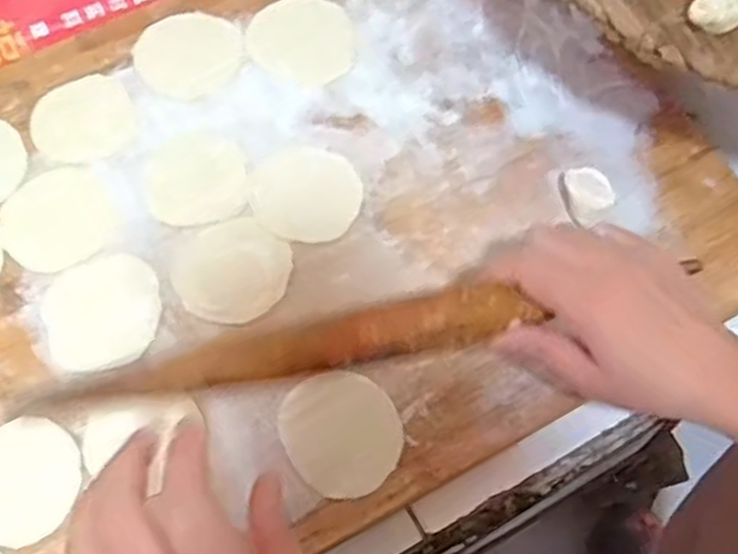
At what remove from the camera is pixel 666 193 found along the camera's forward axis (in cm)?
49.0

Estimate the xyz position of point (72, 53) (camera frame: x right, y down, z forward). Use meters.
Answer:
(-0.184, -0.137, 0.563)

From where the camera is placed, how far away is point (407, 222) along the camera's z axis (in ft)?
1.621

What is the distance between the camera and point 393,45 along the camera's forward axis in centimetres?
55.4

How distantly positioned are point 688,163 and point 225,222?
10.91 inches

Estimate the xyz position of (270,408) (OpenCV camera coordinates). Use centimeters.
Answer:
(-5.2, 7.3, 44.7)

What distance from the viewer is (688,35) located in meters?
0.419

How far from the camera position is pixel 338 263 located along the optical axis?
47.9cm

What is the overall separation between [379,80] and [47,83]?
205 millimetres

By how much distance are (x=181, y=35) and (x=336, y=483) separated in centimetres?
31.1

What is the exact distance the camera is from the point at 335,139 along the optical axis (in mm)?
523

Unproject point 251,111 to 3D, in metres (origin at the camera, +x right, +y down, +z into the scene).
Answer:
(-0.070, -0.098, 0.534)

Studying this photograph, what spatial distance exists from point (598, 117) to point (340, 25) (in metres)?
0.177

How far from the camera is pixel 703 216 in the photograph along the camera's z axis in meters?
0.484

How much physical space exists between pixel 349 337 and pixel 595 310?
114 millimetres

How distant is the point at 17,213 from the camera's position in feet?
1.667

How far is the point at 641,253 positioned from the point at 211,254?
24.0cm

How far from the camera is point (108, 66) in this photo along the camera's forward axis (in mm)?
554
